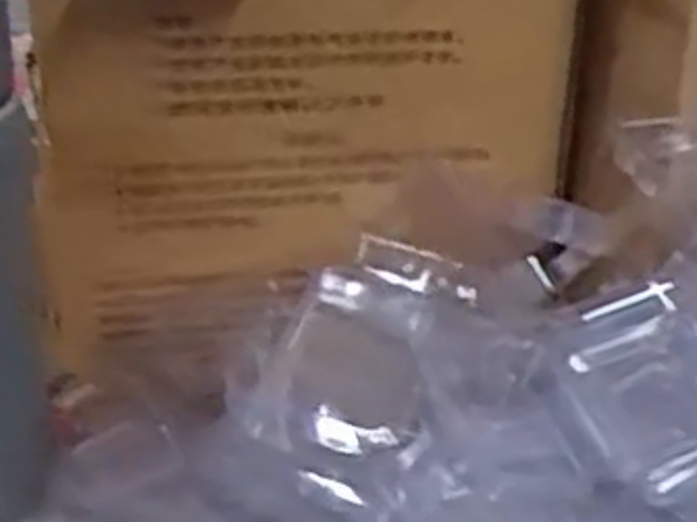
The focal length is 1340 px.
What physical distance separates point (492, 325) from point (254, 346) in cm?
11.6

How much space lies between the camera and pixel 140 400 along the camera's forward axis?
2.259ft

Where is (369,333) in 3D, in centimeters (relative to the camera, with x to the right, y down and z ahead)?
(1.0, 3.5, 64.7)

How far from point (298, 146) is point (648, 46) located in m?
0.19

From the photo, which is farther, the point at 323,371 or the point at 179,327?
the point at 179,327

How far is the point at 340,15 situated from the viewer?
0.69 m

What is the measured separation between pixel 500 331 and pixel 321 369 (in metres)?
0.09

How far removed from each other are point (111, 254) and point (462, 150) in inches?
7.98

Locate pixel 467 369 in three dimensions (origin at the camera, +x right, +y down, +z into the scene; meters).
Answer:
(0.058, 0.052, 0.651)

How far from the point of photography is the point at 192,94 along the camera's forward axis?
694 millimetres

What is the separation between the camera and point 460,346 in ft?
2.13

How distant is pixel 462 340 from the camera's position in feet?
2.13

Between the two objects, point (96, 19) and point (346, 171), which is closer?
point (96, 19)

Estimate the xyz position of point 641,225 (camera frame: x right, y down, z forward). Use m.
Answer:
(0.150, -0.018, 0.682)

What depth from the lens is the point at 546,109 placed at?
0.73 meters

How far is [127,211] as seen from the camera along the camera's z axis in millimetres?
723

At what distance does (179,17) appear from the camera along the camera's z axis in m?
0.68

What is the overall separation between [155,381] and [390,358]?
132 millimetres

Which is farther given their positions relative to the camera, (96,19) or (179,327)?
(179,327)

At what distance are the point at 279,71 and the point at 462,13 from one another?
0.334 feet

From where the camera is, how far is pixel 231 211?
0.73 m
